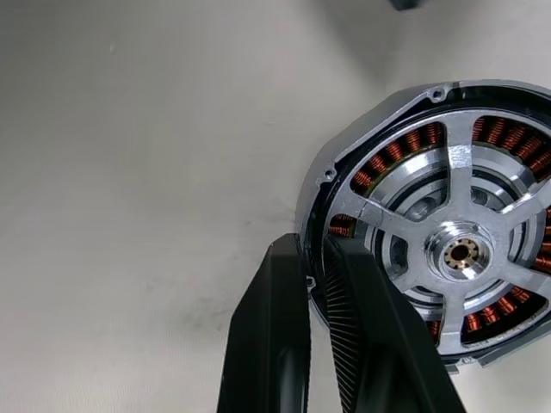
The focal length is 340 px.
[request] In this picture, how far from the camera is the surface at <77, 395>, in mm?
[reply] about 118 mm
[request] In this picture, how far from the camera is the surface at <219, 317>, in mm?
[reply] about 125 mm
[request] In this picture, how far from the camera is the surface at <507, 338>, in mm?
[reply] about 103 mm
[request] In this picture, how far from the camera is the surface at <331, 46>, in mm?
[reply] about 110 mm
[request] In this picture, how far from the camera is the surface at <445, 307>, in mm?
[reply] about 97 mm
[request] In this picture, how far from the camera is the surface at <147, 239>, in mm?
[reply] about 113 mm
